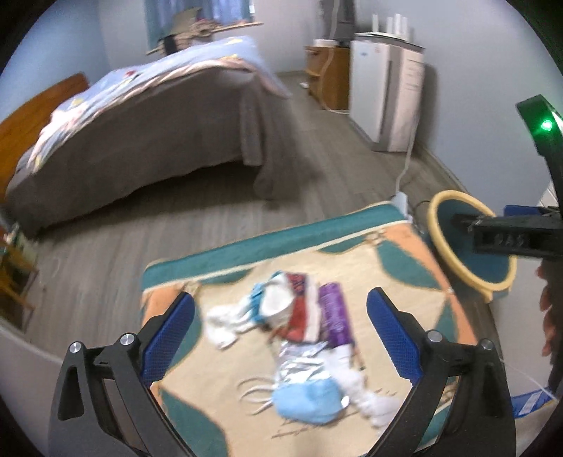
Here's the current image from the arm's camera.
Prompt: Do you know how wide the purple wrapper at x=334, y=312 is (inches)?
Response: 1.3 in.

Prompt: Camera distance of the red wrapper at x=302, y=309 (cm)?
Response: 26.8 cm.

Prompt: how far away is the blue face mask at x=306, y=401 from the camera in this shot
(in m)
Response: 0.185 m.

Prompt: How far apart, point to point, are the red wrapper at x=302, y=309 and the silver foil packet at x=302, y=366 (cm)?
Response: 7.6 cm.

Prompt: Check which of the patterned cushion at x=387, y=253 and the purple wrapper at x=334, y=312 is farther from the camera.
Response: The patterned cushion.

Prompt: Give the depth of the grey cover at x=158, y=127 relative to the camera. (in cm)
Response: 58.4 cm.

